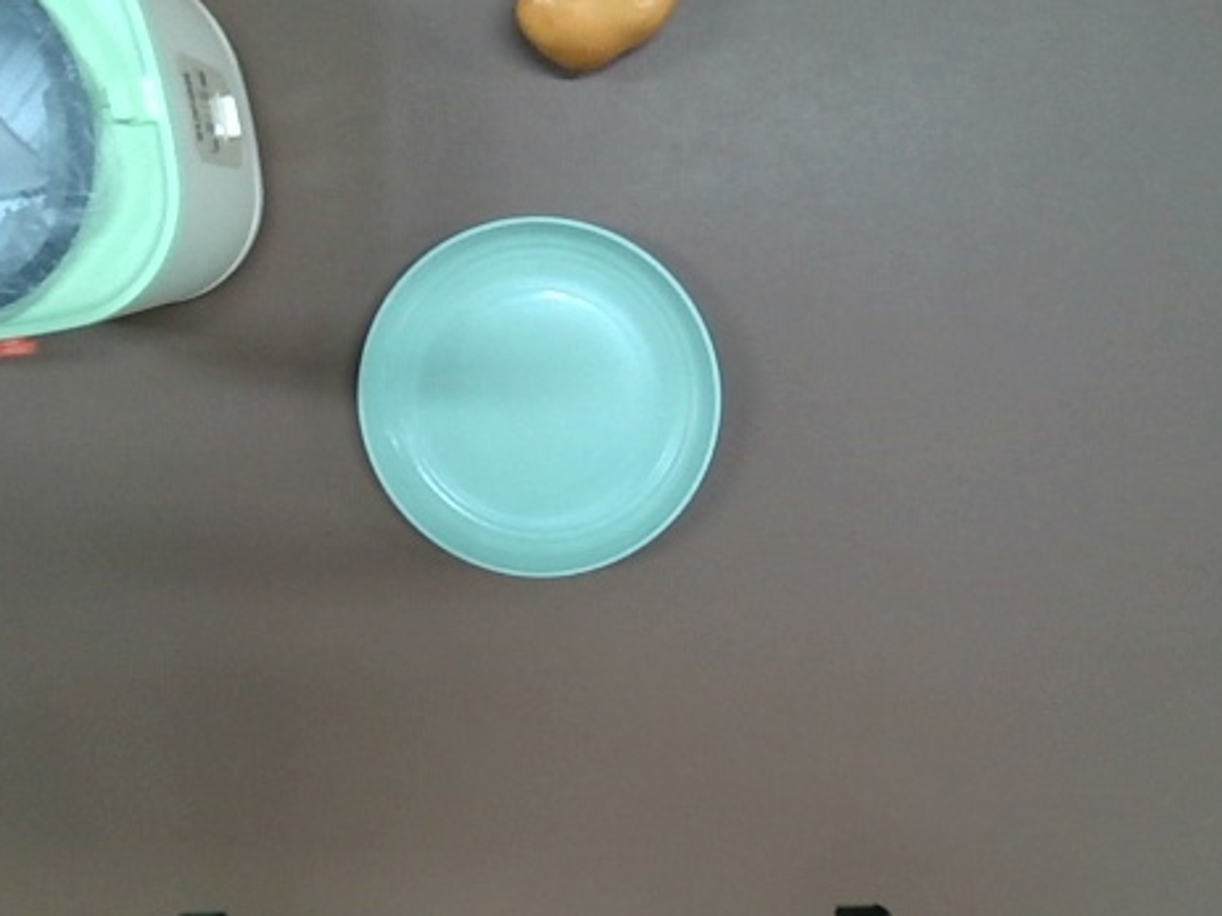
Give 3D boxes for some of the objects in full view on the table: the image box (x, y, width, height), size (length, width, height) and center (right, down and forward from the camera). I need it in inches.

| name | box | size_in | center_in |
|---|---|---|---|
| turquoise plate | [359, 219, 362, 359] | [7.6, 7.6, 0.7] | [-1.6, -1.2, 22.5] |

